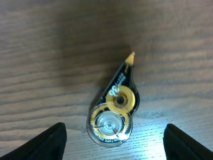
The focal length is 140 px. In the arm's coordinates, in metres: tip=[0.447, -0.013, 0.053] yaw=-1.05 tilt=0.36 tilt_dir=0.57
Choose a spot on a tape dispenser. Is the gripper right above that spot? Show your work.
Tape dispenser: pixel (113, 110)
Going straight down, the gripper lands at: (114, 110)
Offset right in the image ≈ -0.002 m
Offset up in the image ≈ -0.001 m
Image right, in the arm's axes = (cos(yaw), sin(yaw)) = (cos(-1.05), sin(-1.05)) = (0.498, -0.867)
Image up, in the arm's axes = (-sin(yaw), cos(yaw)) = (0.867, 0.498)
Move = offset right × image right + offset up × image up = -0.002 × (0.498, -0.867) + (-0.001) × (0.867, 0.498) = (-0.002, 0.001) m
Target = tip + move = (0.447, -0.013) + (-0.002, 0.001) = (0.445, -0.012) m
Distance to move = √((-0.002)² + 0.001²) = 0.002 m
Lined up (within 0.02 m)? 0.002 < 0.02, so yes
